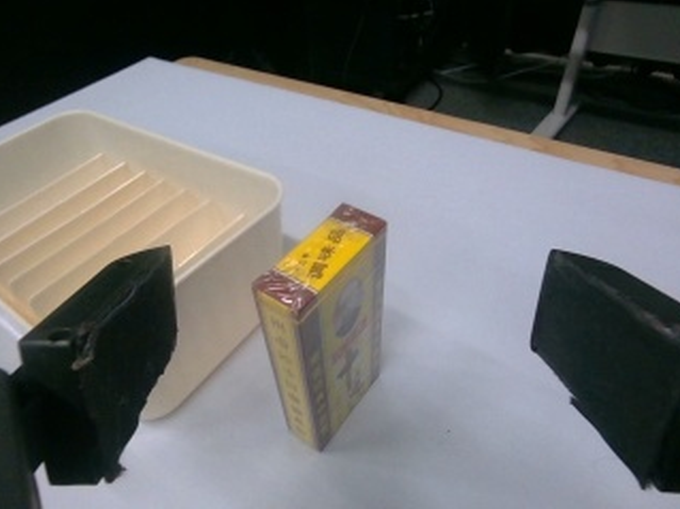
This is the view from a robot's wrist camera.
### In terms of distance from the camera, by what margin does the spot at pixel (x=666, y=239) exceed the box at (x=327, y=322) in centimeters? Leave out the unit.
16.6

### In terms of distance from the camera, by what margin does the spot at pixel (x=416, y=154) exceed the spot at pixel (x=386, y=441) in centimeters? Leave out the unit.
19.8

### In terms of distance from the camera, by what margin does the spot at pixel (x=395, y=22) exceed the spot at pixel (x=105, y=450) in centimeters? Leave out the unit.
150.0

### Does the spot at pixel (x=43, y=337) sit beyond the 13 centimetres mark from the camera? Yes or no?
No.

### In the actual world, the spot at pixel (x=416, y=154) is how far from the box at (x=327, y=322) in centimeters? Leave out the unit.
30.1

### distance from the spot at pixel (x=395, y=22) to the spot at pixel (x=653, y=352) in centimeters? Leave out the unit.
170.1

